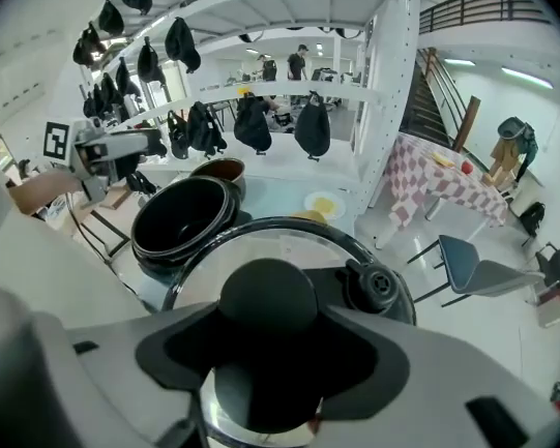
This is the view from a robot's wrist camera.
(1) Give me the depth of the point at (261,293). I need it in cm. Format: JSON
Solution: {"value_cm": 8.9}
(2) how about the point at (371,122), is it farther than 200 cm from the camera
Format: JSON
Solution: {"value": false}
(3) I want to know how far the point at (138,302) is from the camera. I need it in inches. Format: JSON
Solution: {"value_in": 13.1}
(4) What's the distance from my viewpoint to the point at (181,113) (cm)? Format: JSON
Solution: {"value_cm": 65.4}
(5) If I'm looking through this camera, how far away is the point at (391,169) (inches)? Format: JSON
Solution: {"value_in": 39.6}
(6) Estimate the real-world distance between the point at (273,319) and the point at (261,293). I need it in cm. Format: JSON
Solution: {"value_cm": 1.7}
